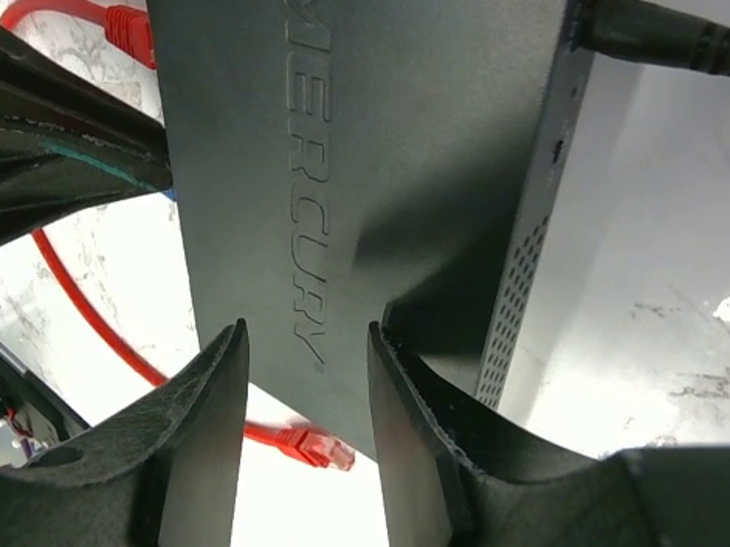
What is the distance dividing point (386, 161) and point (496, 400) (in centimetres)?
7.5

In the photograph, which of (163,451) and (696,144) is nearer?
(163,451)

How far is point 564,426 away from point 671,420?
0.03m

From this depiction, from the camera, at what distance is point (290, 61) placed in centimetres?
12.5

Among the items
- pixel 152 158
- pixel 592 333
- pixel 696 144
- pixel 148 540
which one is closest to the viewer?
pixel 148 540

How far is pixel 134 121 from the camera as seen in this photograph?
175mm

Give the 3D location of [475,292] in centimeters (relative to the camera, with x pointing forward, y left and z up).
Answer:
(12.8, -2.3, -0.4)

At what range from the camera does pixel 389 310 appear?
0.482ft

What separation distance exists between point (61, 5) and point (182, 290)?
0.12 meters

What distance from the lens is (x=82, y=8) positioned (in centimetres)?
17.9

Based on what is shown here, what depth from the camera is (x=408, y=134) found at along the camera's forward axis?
0.386 feet

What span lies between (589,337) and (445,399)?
0.211 feet

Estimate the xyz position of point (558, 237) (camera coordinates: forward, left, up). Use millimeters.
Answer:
(140, -43, 8)

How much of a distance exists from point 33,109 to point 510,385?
14.3cm

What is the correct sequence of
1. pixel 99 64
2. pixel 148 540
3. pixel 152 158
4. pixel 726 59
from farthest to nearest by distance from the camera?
1. pixel 99 64
2. pixel 152 158
3. pixel 726 59
4. pixel 148 540

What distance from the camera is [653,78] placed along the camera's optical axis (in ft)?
0.37

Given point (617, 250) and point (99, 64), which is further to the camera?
point (99, 64)

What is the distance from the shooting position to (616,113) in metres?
0.12

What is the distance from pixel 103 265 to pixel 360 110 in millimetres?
209

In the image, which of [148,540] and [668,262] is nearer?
[148,540]

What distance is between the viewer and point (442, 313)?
0.14m

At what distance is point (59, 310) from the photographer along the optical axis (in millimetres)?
354

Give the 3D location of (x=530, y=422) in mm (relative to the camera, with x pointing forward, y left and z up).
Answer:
(174, -46, -41)
